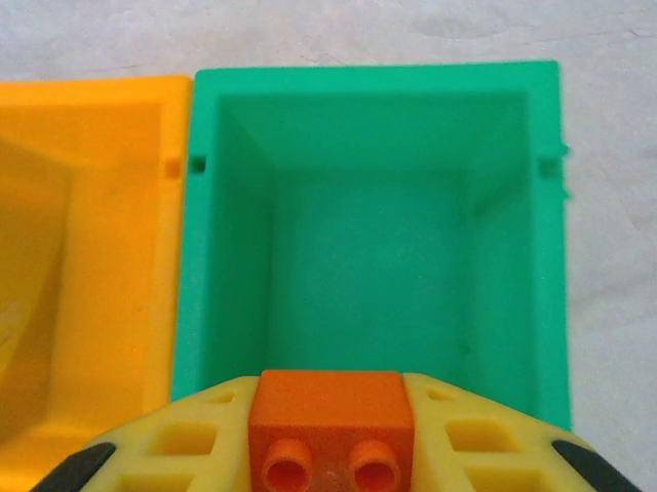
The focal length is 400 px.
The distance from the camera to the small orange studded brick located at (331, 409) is 2.8 in.
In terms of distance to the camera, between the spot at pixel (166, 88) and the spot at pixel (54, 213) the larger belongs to the spot at pixel (54, 213).
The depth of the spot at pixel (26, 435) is 8.0 in.
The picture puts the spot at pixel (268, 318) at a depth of 7.9 in.
